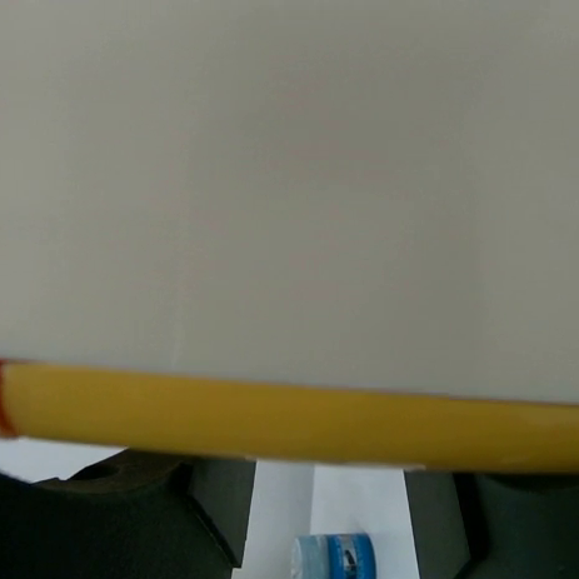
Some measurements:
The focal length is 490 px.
> How far does the camera sit from the yellow drawer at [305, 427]? (in inches)
2.4
